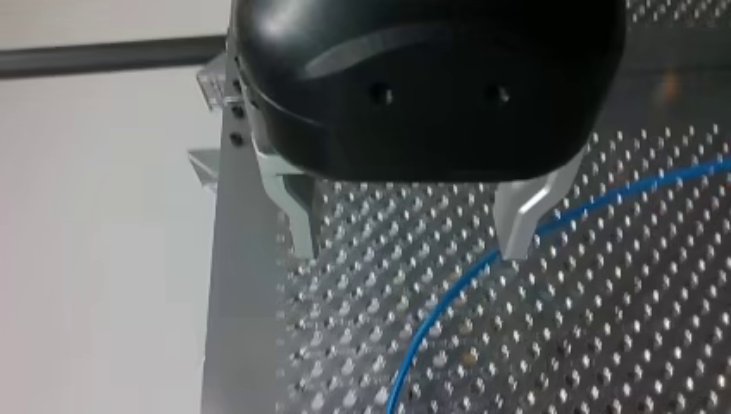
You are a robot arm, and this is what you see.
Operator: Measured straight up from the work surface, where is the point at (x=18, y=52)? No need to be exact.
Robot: 2 cm
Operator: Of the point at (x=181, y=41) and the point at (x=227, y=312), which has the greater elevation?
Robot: the point at (x=227, y=312)
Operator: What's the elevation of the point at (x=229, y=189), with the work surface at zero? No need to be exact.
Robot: 2 cm
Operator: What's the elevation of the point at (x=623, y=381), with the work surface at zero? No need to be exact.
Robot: 0 cm
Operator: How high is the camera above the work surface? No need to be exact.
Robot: 35 cm
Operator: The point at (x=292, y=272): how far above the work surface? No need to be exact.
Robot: 2 cm
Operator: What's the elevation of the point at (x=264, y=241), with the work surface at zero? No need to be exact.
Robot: 2 cm
